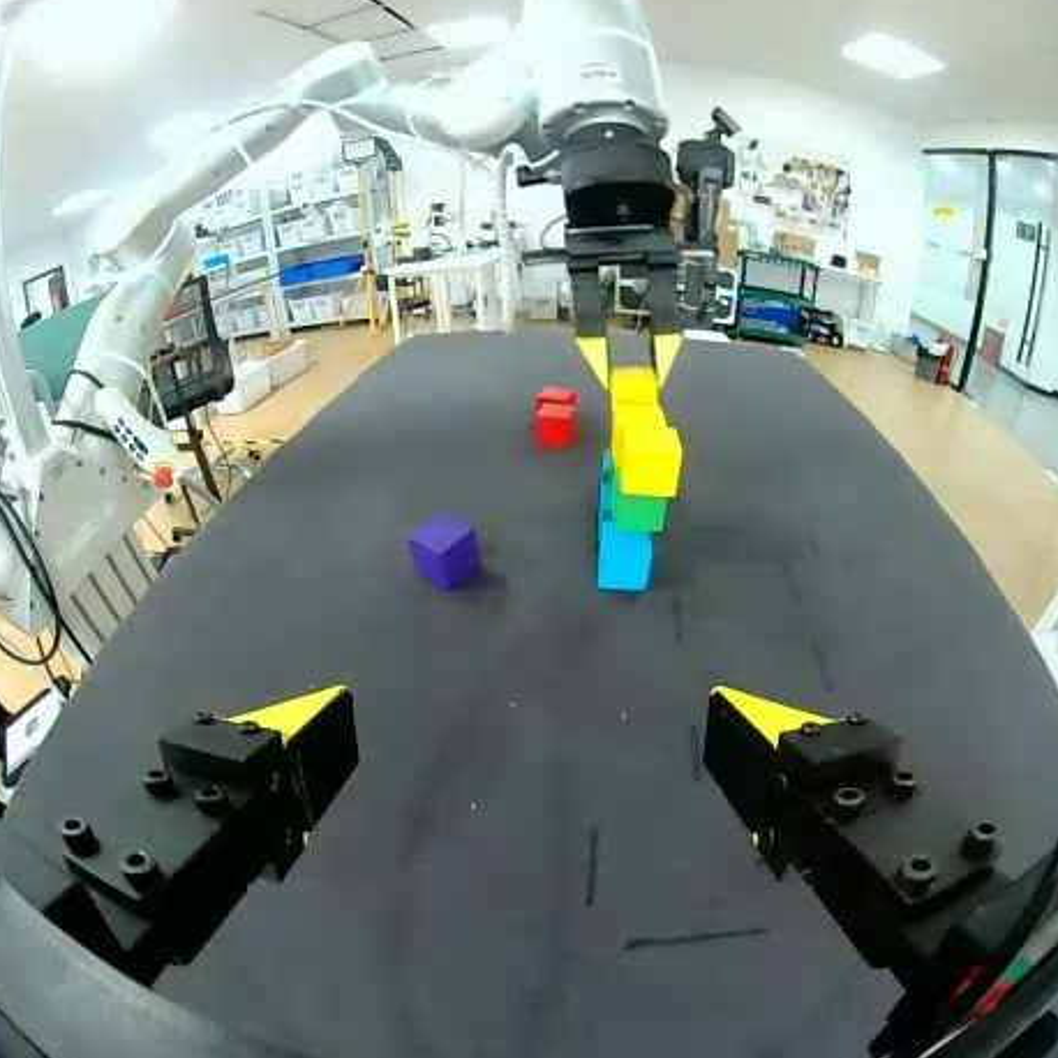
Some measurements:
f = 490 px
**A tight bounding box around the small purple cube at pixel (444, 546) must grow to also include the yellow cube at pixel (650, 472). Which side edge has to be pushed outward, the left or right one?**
right

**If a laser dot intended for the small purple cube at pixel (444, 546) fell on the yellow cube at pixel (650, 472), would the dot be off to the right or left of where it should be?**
right

